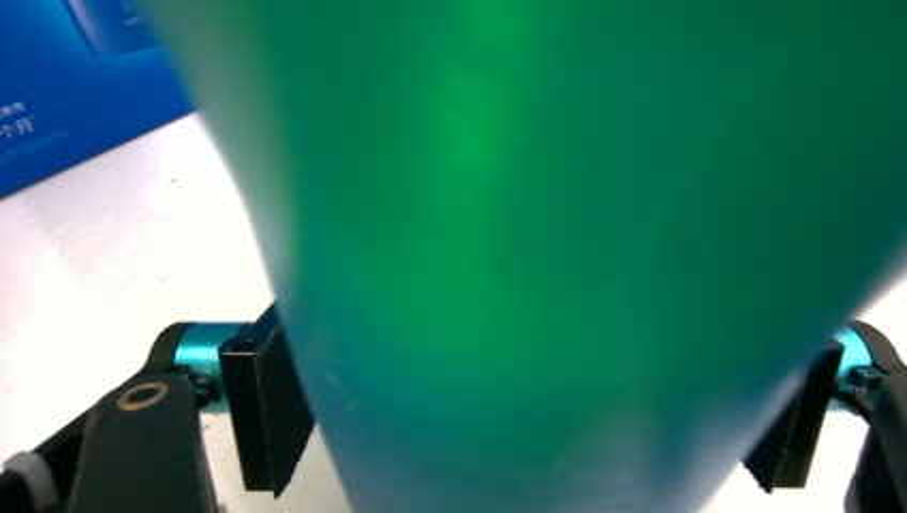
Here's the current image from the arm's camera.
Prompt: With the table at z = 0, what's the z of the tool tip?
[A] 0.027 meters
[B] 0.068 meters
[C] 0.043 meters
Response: [B] 0.068 meters

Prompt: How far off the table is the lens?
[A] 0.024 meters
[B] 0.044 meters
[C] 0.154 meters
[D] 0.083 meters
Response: [C] 0.154 meters

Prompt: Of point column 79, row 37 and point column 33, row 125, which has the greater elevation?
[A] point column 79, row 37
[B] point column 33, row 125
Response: [A] point column 79, row 37

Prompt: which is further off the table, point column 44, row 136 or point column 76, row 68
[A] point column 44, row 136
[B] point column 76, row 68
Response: [B] point column 76, row 68

